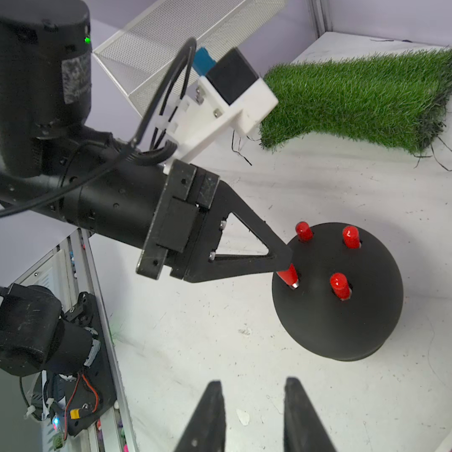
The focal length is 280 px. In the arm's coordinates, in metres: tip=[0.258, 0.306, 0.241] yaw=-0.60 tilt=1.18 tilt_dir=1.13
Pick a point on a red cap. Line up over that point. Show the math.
Red cap: pixel (351, 233)
Where the gripper would land: (341, 449)
Gap right in the picture ≈ 0.049 m
Gap up in the picture ≈ 0.120 m
Picture right, in the arm's axes = (cos(yaw), sin(yaw)) = (cos(-0.60), sin(-0.60)) = (0.825, -0.565)
Picture up, in the arm's axes = (-sin(yaw), cos(yaw)) = (0.565, 0.825)
Move = gap right * picture right + gap up * picture up = 0.049 * (0.825, -0.565) + 0.120 * (0.565, 0.825) = (0.108, 0.071) m
Goal = tip + move = (0.258, 0.306) + (0.108, 0.071) = (0.366, 0.377) m
Length of the move = sqrt(0.108^2 + 0.071^2) = 0.129 m
Lined up before the move (within 0.02 m)? 0.129 >= 0.02, so no
